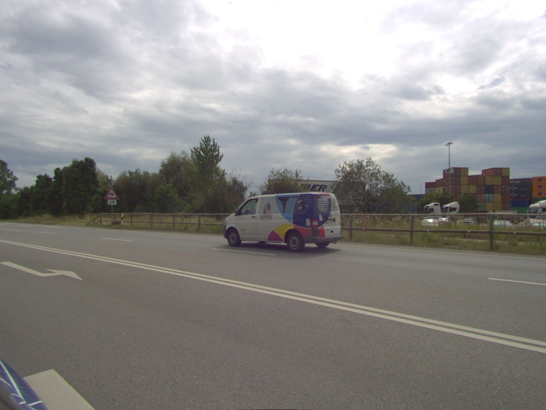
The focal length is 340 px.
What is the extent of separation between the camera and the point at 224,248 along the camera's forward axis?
1281 cm

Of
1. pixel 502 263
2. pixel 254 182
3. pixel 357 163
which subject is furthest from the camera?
pixel 254 182

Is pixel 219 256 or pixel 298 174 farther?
pixel 298 174

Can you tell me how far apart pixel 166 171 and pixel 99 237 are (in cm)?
3603

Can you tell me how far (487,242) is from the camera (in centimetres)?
1296

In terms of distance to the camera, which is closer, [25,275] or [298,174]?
[25,275]

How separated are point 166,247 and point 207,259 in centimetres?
396

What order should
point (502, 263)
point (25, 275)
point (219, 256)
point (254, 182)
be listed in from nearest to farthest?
point (25, 275) < point (502, 263) < point (219, 256) < point (254, 182)

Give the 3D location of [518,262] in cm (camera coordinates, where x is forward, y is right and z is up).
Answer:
(845, 616, -141)

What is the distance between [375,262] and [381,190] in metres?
17.5

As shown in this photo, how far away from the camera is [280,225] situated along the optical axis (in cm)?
1152

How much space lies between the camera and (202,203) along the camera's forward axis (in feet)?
121

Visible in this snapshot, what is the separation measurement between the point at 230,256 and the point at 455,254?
6740 mm

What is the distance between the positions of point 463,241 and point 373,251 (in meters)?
5.21

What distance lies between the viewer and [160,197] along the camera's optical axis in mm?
45006

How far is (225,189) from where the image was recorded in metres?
34.6

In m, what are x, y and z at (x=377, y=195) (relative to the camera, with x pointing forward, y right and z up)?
(25.79, 7.96, 0.73)

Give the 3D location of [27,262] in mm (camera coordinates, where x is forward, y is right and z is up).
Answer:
(10173, -7243, -1642)

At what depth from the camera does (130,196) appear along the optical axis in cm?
5564

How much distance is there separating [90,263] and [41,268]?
3.74 feet

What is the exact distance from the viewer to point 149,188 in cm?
5326

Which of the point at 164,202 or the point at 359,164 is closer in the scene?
the point at 359,164

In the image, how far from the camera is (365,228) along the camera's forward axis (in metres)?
10.4
